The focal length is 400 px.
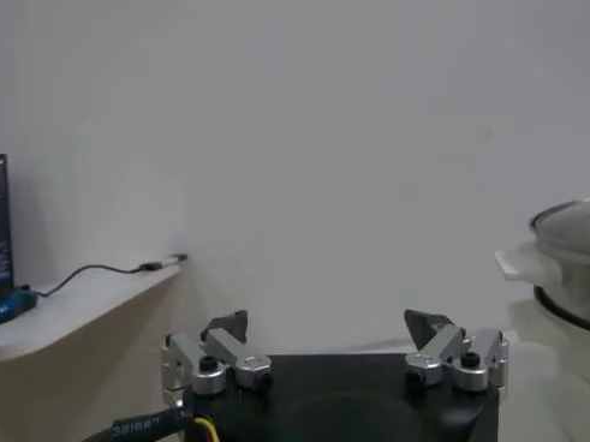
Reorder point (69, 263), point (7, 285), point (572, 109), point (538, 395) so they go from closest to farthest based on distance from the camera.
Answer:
1. point (538, 395)
2. point (572, 109)
3. point (7, 285)
4. point (69, 263)

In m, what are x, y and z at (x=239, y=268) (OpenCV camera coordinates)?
(-0.098, 0.085, 0.709)

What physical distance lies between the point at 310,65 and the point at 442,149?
0.254 m

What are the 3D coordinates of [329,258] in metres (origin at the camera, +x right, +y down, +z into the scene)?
(0.061, 0.065, 0.678)

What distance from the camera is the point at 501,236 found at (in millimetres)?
624

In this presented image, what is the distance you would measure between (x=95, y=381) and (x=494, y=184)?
2.709 feet

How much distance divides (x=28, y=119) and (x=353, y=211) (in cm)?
63.0

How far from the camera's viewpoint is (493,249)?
62.9cm

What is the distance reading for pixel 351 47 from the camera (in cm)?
63.1

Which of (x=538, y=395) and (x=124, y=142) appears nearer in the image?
(x=538, y=395)

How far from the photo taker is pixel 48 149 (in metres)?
0.750

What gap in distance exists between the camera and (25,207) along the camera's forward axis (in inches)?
30.44

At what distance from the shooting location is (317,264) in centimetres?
68.3

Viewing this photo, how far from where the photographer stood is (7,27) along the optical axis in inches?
28.94

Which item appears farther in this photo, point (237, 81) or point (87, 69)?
point (87, 69)

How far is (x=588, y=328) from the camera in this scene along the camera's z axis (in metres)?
0.306

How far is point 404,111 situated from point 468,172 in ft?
0.463

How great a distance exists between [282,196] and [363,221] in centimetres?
14.3

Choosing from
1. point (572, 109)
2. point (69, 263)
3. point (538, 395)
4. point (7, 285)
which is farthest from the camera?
point (69, 263)

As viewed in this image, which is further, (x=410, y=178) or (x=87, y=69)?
(x=87, y=69)

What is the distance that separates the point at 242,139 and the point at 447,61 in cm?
35.4

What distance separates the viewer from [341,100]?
0.643 meters

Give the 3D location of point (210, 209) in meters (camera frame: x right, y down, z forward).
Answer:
(-0.148, -0.020, 0.705)
